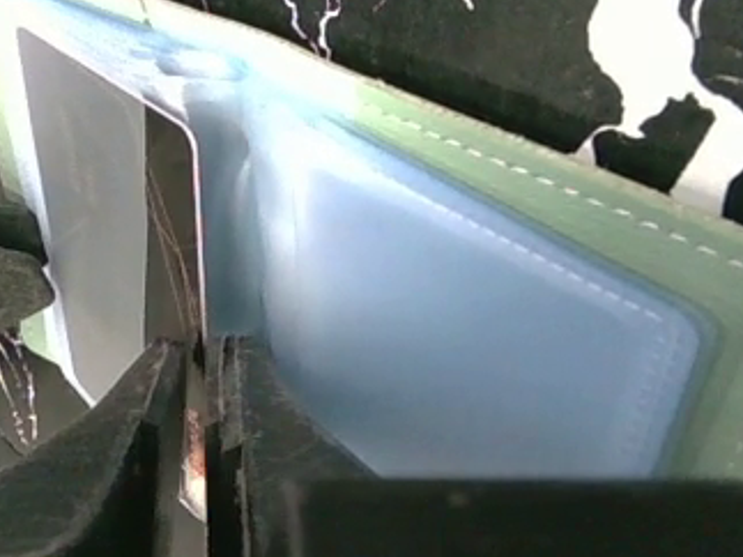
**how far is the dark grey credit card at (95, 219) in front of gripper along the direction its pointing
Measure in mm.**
35

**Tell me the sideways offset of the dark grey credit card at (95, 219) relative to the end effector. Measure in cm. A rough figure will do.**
2 to the left

